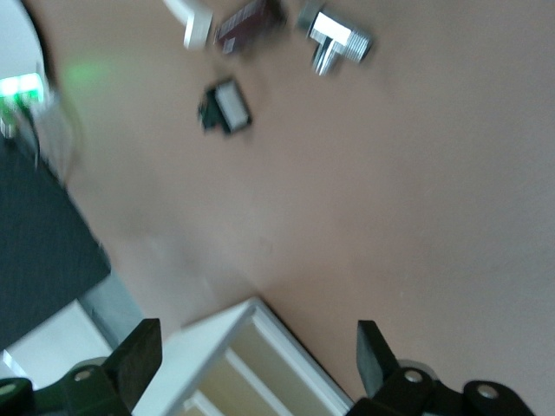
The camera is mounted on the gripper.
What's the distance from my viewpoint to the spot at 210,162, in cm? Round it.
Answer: Approx. 42 cm.
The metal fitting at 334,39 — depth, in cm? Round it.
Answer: Approx. 25 cm.
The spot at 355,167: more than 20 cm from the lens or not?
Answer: Yes.
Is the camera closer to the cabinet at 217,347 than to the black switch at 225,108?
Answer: No.
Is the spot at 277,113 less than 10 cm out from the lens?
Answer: No.
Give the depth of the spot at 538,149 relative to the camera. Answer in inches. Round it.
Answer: Approx. 9 in.
